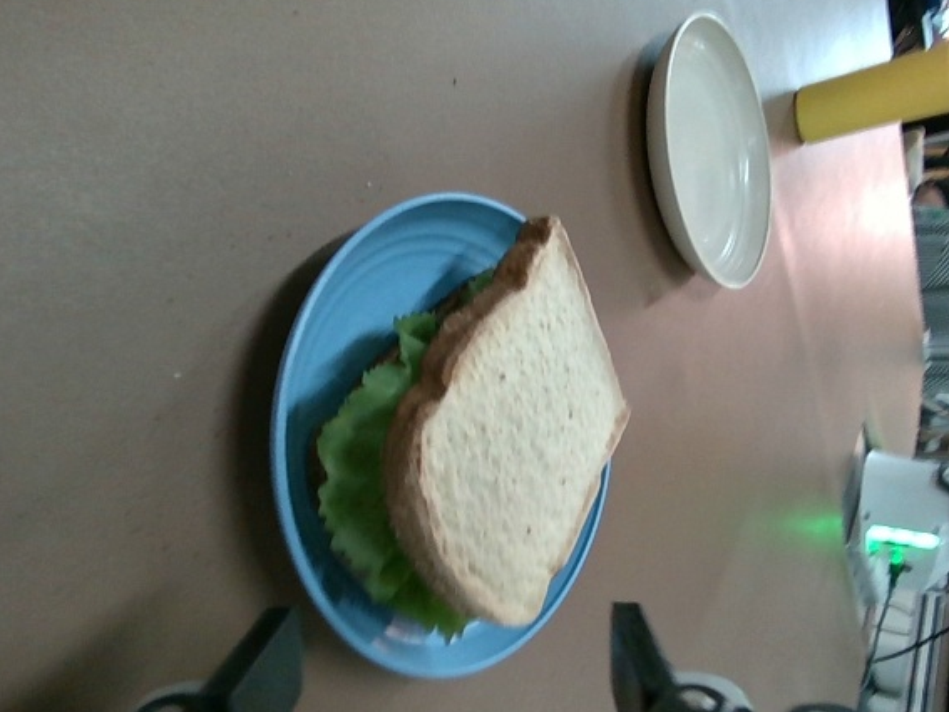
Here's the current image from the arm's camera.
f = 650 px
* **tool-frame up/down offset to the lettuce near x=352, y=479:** Up: 2.4 centimetres
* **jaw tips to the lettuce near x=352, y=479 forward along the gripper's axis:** 6.2 centimetres
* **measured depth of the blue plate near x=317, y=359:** 23.7 centimetres
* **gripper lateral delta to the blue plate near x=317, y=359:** Left: 5.6 centimetres
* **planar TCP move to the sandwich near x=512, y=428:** Right: 1.5 centimetres and up: 3.9 centimetres
